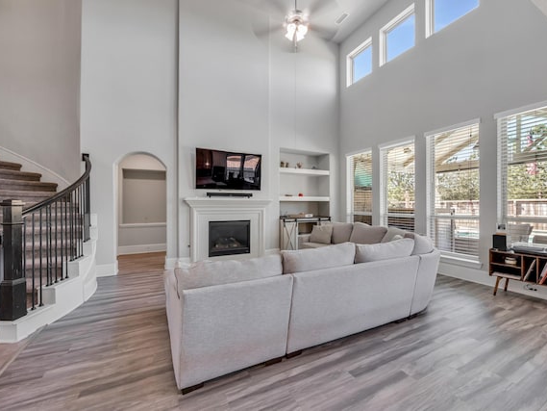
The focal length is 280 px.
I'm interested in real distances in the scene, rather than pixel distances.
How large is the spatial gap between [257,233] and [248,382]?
4137 mm

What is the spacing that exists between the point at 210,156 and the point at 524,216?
203 inches

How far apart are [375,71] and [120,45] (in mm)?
5100

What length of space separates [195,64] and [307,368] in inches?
220

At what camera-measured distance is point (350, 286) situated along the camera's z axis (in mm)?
2348

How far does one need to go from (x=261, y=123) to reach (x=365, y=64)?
293 cm

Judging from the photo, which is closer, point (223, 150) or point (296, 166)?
point (223, 150)

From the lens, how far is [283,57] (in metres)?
6.53

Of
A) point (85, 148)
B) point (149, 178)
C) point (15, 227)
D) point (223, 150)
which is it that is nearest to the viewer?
point (15, 227)

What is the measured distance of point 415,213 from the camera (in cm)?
516

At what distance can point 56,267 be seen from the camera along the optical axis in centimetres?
305

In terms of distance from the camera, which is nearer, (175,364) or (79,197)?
(175,364)

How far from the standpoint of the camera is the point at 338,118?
285 inches

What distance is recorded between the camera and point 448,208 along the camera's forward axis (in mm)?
4671

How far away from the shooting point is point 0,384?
1.98m

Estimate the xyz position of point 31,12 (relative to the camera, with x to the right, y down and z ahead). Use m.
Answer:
(-4.39, -3.49, 5.15)

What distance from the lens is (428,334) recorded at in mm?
2579

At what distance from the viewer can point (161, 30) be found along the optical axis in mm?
5352

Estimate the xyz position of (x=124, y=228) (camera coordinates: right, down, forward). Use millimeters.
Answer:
(-3465, 537, 6552)

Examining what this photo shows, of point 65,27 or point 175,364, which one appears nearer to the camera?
point 175,364

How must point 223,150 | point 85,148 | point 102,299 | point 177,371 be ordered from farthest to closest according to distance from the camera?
point 223,150 → point 85,148 → point 102,299 → point 177,371

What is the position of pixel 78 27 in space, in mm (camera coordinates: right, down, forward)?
(-3356, -3064, 4865)

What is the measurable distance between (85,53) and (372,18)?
580 cm
